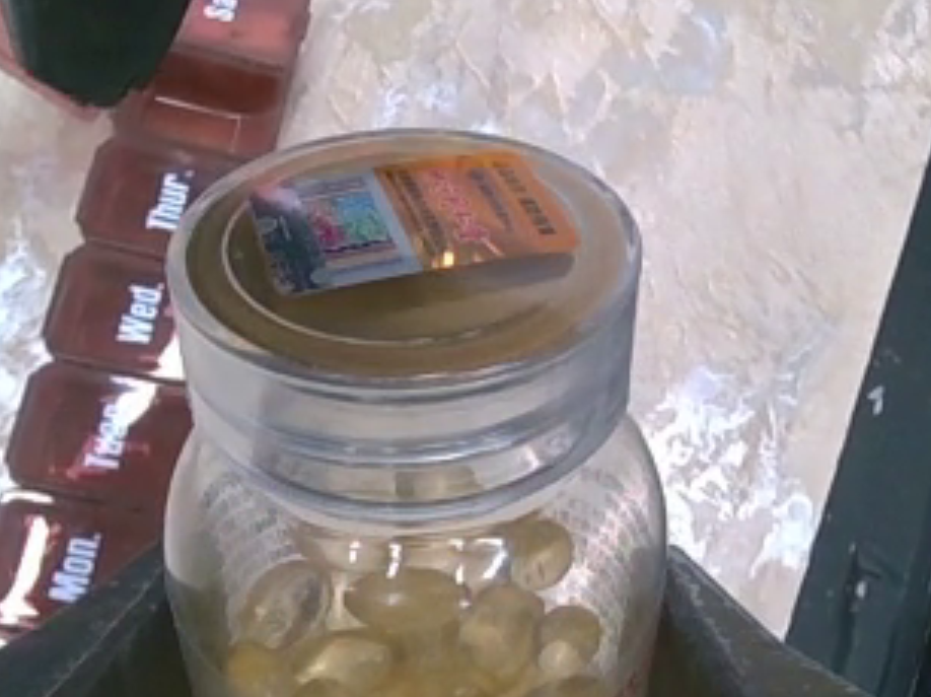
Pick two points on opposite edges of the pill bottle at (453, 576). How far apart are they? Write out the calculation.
Actual size ≈ 4.7 cm
Edge pixels: (171, 576), (661, 576)
Size in pixels = 661 - 171 = 490 px
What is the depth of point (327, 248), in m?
0.096
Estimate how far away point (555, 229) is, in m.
0.099
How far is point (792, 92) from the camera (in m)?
0.356
